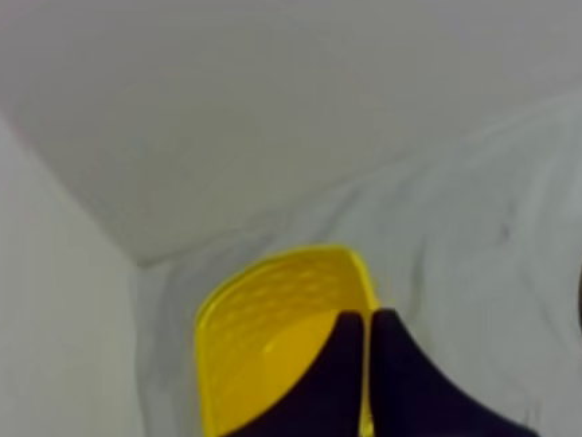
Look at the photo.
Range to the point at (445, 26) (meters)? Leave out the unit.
0.62
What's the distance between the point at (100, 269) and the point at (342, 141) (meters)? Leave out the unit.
0.39
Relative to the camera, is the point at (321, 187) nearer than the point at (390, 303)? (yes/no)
No
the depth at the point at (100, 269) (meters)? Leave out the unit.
0.71
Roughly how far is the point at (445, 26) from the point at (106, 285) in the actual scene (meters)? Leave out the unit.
0.58
